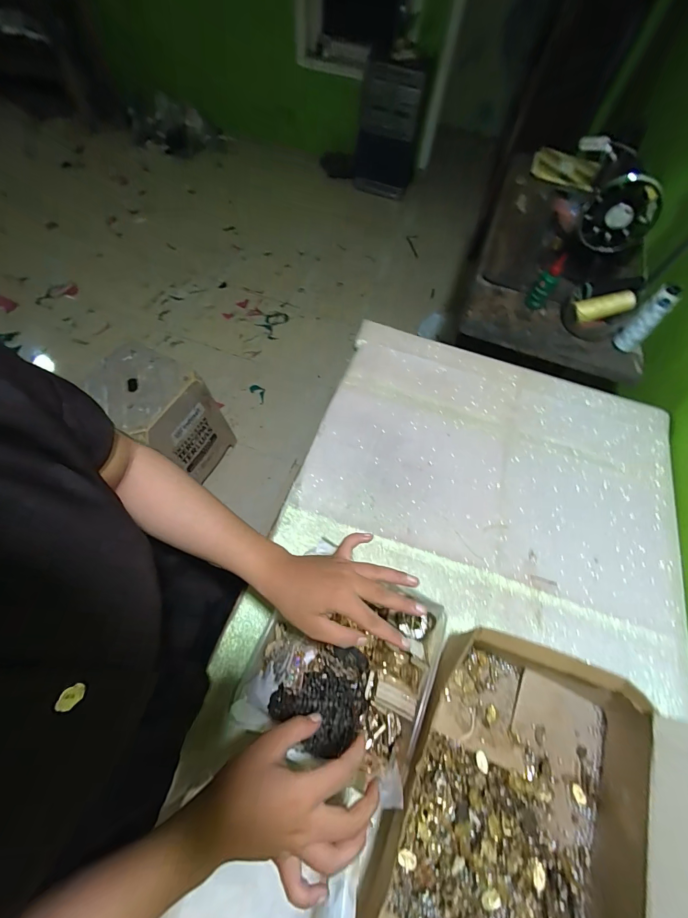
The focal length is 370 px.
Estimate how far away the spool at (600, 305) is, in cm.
77.4
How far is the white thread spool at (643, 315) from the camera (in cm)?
76.6
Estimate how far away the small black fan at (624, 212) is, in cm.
73.5
